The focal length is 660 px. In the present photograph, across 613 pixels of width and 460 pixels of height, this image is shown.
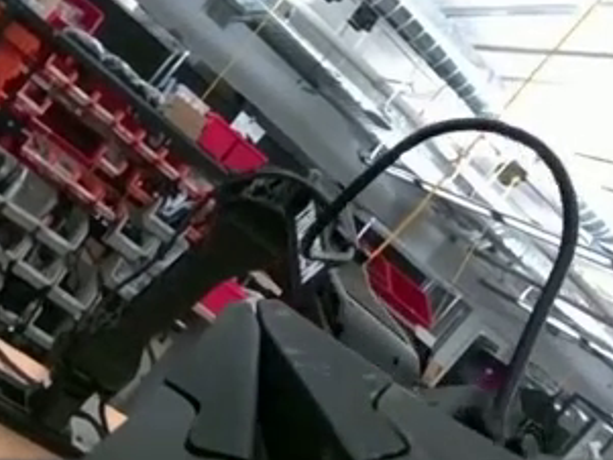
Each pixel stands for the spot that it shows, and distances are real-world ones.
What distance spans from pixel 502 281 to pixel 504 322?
33.3 cm

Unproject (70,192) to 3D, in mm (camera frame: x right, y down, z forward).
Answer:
(-828, -132, 2203)

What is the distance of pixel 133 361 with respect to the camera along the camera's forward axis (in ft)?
2.261

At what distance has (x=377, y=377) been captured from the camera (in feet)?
0.259

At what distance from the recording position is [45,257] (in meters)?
2.207

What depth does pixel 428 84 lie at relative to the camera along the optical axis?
535.1 centimetres

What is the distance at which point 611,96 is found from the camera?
4534 millimetres

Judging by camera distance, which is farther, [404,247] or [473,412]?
[404,247]

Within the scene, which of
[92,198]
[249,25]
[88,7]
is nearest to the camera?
[92,198]

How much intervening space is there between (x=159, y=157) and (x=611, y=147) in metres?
3.810

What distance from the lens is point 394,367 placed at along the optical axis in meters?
0.366

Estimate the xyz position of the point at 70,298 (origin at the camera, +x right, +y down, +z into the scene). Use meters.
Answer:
(-0.840, 0.245, 2.243)

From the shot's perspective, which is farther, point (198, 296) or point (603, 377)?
point (603, 377)

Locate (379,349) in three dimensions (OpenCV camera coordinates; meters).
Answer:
(0.037, 0.063, 0.365)

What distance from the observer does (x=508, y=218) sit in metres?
5.611

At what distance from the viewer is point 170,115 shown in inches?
92.05

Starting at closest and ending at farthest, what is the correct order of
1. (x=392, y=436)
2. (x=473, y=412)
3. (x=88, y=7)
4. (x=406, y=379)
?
1. (x=392, y=436)
2. (x=473, y=412)
3. (x=406, y=379)
4. (x=88, y=7)

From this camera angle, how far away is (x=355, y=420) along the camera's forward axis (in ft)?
0.222

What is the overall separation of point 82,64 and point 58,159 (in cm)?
35.6

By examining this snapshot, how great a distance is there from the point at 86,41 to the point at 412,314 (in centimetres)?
388.9

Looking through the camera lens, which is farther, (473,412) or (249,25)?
(249,25)

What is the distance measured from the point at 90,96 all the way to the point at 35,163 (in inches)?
12.04

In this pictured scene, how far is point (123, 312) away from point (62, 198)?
169.2 cm
